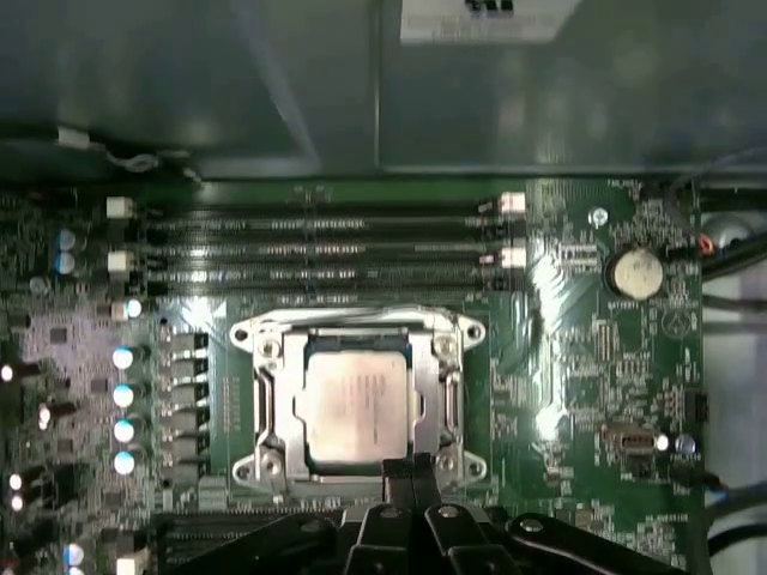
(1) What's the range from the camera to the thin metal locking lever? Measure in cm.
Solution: 19.1
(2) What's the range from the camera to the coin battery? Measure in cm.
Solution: 18.9
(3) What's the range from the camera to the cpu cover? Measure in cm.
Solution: 18.8
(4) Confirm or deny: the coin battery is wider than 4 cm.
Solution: No.
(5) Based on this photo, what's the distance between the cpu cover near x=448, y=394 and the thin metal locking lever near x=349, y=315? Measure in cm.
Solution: 5.0
